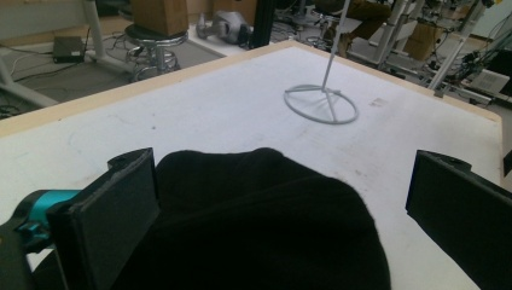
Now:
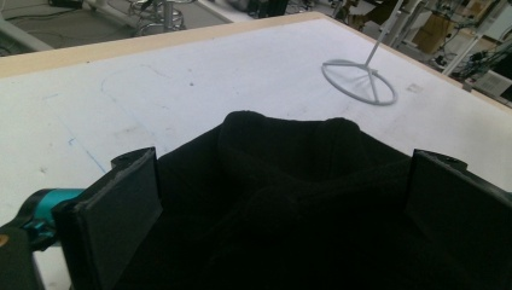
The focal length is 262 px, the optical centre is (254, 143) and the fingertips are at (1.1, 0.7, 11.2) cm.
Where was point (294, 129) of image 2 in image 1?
[224, 162]
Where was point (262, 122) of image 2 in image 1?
[196, 159]
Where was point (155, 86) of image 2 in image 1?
[119, 134]
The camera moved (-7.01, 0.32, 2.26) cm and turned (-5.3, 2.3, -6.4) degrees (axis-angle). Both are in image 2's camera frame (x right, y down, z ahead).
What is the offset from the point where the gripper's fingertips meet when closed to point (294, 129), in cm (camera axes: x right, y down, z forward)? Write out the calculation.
Same point in image 1: (224, 162)
Lens distortion: small
Corrected for the turn = (224, 162) rotated by (5.3, -2.3, 6.4) degrees = (213, 134)
Parallax in x = 213 - 294 = -81 px
Pixels from centre = 213 - 254 = -41 px
Depth = (focal length * move right - pixels from centre * move ahead) / parallax = (262 * (-7.01) - (-41) * 2.26) / (-81) = (-1836.62 - (-92.66)) / (-81) = -1743.96 / (-81) = 21.5 cm
Right of the camera = (x - centre x) * depth / focal length = (294 - 254) * 21.5 / 262 = 3.3 cm
Down from the camera = (y - centre y) * depth / focal length = (129 - 143) * 21.5 / 262 = -1.1 cm
From the fingertips = (right, down, depth) - fingertips = (3.3, -1.1, 21.5) - (1.1, 0.7, 11.2) = (2.2, -1.8, 10.3) cm
If I closed now, would that point be between the fingertips? no
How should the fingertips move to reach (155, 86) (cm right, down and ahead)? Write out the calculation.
Same point in image 1: (119, 134)
Lens distortion: small
Corrected for the turn = (119, 134) rotated by (5.3, -2.3, 6.4) degrees = (107, 93)
Parallax in x = 107 - 155 = -48 px
Pixels from centre = 107 - 254 = -147 px
Depth = (focal length * move right - pixels from centre * move ahead) / parallax = (262 * (-7.01) - (-147) * 2.26) / (-48) = (-1836.62 - (-332.22)) / (-48) = -1504.4 / (-48) = 31.3 cm
Right of the camera ≈ -11.9 cm
Down from the camera ≈ -7.0 cm
From the fingertips = (right, down, depth) - fingertips = (-11.9, -7.0, 31.3) - (1.1, 0.7, 11.2) = (-13.0, -7.7, 20.1) cm
If I closed now, would that point be between the fingertips? no
